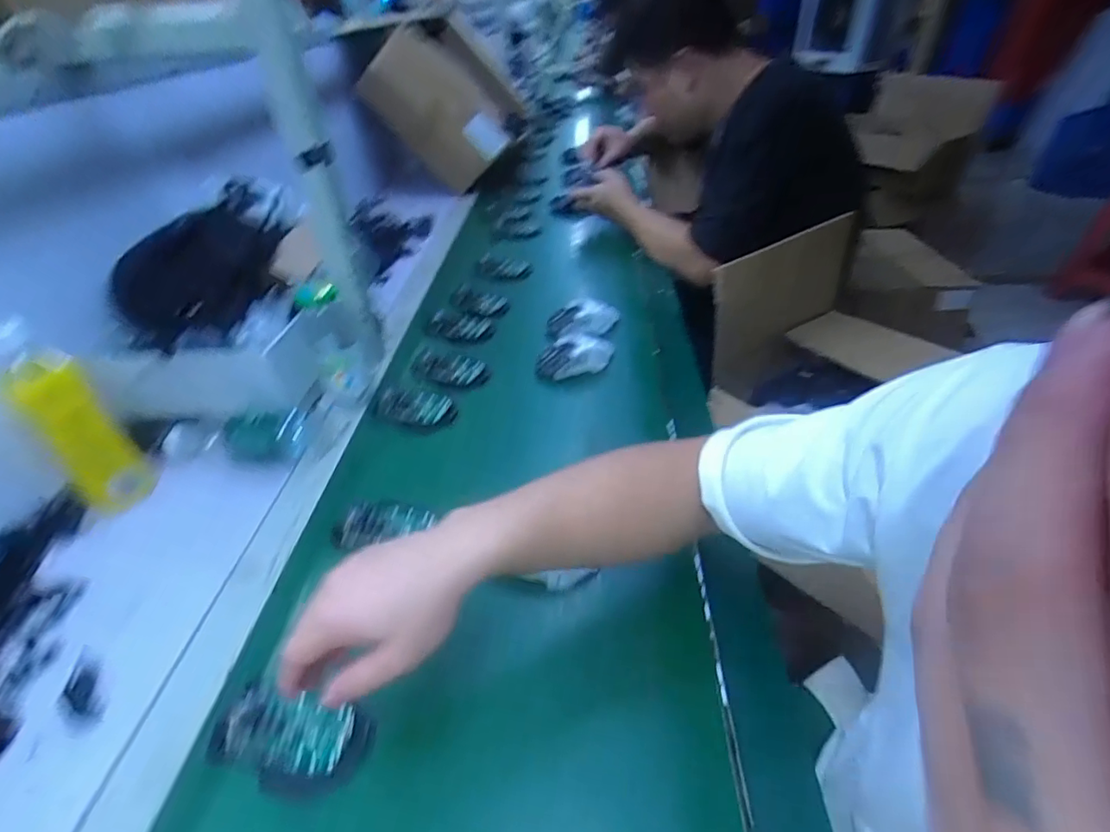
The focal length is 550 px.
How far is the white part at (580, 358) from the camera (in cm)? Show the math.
Edges: (535, 366), (614, 349)
Real size ≈ 11.7 cm
Size in pixels = √((614 - 535)² + (366 - 349)²) = 81 px
Distance = focal length · real size / size in pixels = 550 · 11.7 / 81 = 79.4 cm
